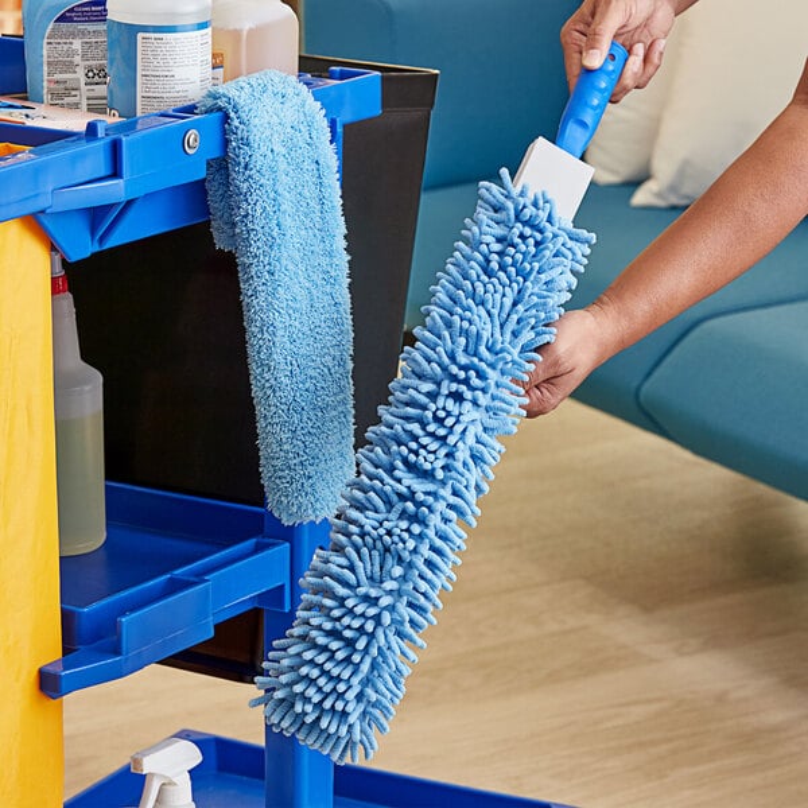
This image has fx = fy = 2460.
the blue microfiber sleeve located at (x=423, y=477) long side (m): 0.52
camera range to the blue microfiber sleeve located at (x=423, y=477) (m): 2.13
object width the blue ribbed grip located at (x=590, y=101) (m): 0.03
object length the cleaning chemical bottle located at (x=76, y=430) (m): 0.29
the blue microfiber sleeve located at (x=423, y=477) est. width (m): 0.11
